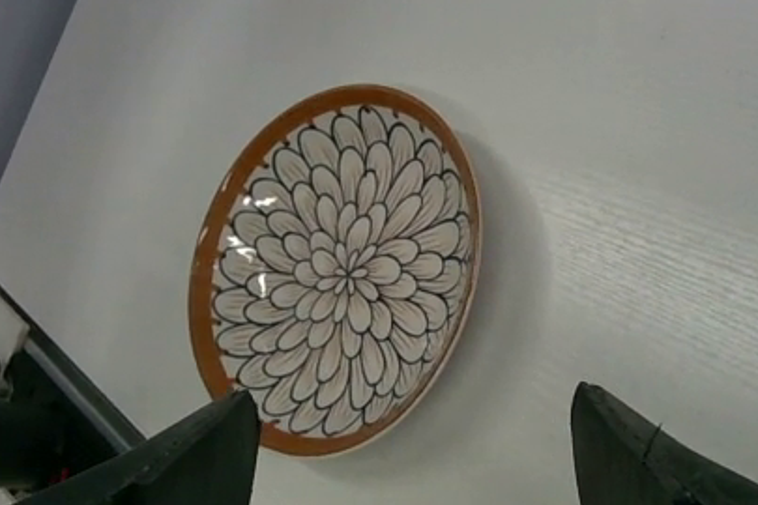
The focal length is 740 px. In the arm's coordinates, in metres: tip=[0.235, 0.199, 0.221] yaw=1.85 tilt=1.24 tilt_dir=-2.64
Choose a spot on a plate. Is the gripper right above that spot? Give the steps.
Plate: pixel (334, 270)
Where the gripper would land: (688, 467)
Offset right in the image ≈ -0.188 m
Offset up in the image ≈ 0.122 m
Image right, in the arm's axes = (cos(yaw), sin(yaw)) = (cos(1.85), sin(1.85)) = (-0.276, 0.961)
Image up, in the arm's axes = (-sin(yaw), cos(yaw)) = (-0.961, -0.276)
Move = offset right × image right + offset up × image up = -0.188 × (-0.276, 0.961) + 0.122 × (-0.961, -0.276) = (-0.065, -0.214) m
New position = tip + move = (0.235, 0.199) + (-0.065, -0.214) = (0.170, -0.015) m
Length of the move = √((-0.065)² + (-0.214)²) = 0.224 m
Lined up (within 0.02 m)? 0.224 ≥ 0.02, so no
